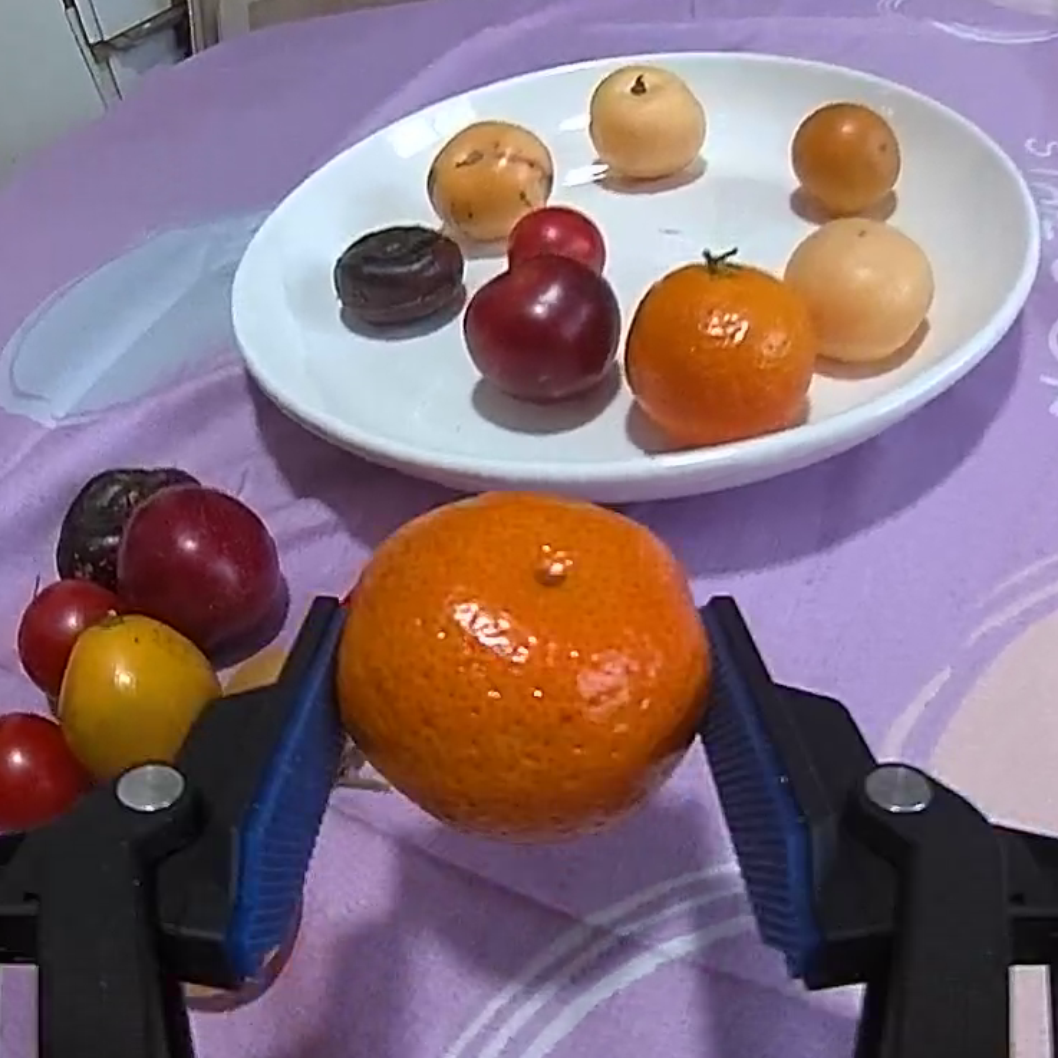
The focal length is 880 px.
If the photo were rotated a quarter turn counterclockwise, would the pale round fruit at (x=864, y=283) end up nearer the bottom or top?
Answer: Top.
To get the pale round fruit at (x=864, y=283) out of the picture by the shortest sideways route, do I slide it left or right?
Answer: Right.
